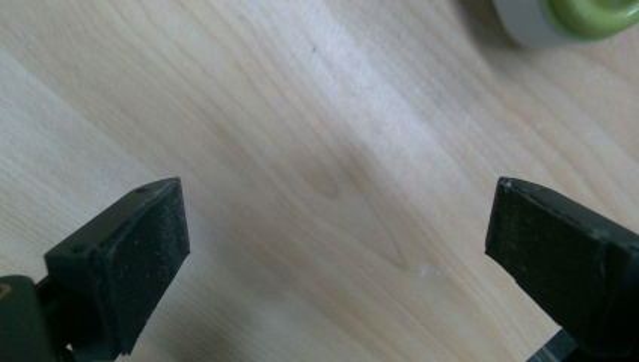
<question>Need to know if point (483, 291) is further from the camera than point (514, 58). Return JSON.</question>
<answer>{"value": true}</answer>
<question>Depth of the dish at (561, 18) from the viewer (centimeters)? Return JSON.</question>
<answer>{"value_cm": 10.4}</answer>
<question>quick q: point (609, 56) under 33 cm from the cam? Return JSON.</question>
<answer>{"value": true}</answer>
